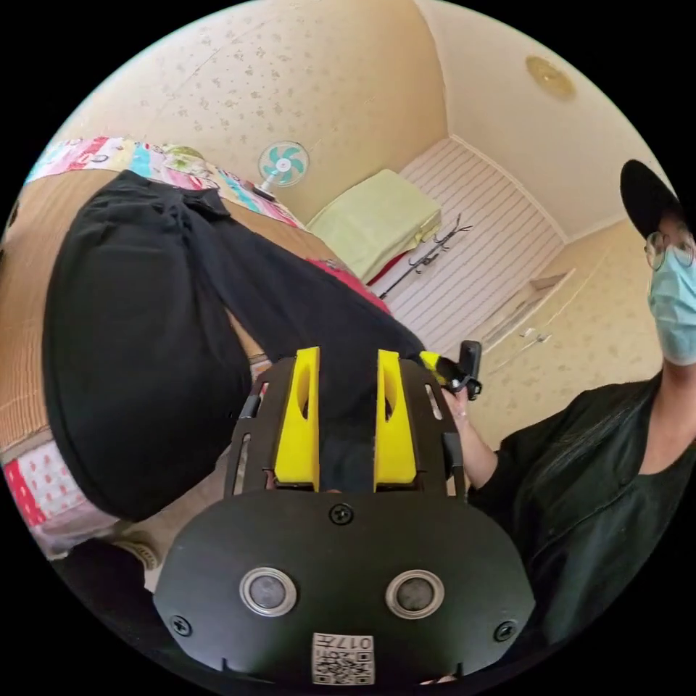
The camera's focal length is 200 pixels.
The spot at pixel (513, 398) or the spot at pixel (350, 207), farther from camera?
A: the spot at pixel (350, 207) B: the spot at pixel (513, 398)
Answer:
A
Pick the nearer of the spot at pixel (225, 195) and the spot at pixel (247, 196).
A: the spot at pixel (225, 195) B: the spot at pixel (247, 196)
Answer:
A
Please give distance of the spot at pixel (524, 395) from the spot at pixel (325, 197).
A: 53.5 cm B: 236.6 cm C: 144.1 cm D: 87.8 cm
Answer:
B
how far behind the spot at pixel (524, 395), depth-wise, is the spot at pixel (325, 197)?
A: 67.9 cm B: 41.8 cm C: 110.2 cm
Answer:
C
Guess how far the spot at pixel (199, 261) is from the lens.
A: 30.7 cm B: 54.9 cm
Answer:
A
